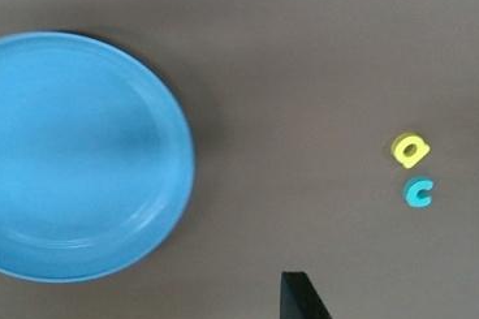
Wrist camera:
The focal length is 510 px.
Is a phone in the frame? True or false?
false
Find a blue plate. Give the pixel, then the depth in meters.
[52, 155], 0.376 meters
